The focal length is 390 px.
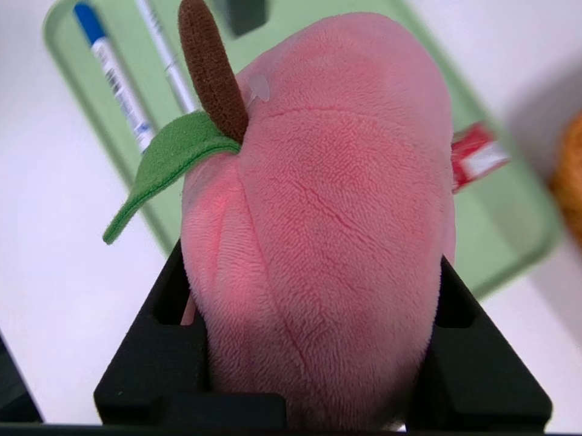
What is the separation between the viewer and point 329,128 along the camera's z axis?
8.2 cm

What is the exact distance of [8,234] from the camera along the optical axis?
295 millimetres

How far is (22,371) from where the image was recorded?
0.281 meters

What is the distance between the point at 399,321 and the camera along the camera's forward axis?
7.7 centimetres

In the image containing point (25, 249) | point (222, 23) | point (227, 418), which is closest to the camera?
point (227, 418)

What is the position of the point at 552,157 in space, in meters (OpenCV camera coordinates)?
(0.204, -0.047, 0.322)

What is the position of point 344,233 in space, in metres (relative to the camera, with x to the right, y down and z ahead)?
(0.010, 0.003, 0.075)

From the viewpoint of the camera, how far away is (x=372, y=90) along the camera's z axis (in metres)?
0.086

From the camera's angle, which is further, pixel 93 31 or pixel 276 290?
pixel 93 31

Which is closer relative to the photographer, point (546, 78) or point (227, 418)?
point (227, 418)

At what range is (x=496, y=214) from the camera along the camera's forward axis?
310 millimetres

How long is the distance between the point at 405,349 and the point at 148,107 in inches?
11.59

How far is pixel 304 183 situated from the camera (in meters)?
0.078

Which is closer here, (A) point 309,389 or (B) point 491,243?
(A) point 309,389

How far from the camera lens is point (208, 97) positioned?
0.290 feet

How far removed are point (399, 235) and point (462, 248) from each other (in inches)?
10.01

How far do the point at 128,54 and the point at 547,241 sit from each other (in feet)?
1.174

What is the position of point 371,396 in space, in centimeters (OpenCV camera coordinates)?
(1.5, 3.5, 7.7)

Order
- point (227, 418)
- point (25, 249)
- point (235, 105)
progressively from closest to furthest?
point (227, 418) < point (235, 105) < point (25, 249)

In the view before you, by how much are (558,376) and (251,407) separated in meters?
0.318

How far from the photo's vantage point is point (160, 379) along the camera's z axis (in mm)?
72

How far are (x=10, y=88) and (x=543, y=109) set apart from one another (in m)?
0.436

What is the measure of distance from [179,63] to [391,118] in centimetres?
27.9
